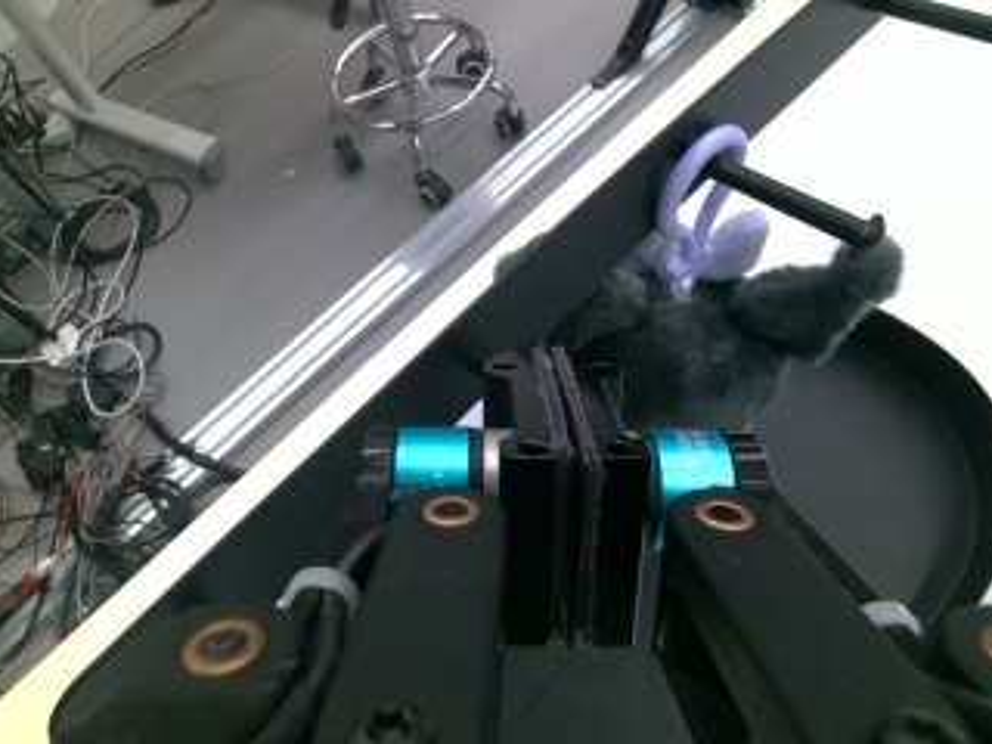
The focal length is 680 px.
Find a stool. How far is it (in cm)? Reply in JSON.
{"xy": [385, 100], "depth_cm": 138.1}
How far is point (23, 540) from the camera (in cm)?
107.0
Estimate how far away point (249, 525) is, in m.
0.109
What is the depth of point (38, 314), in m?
1.270
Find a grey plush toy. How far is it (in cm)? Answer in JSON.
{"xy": [702, 348], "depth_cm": 18.3}
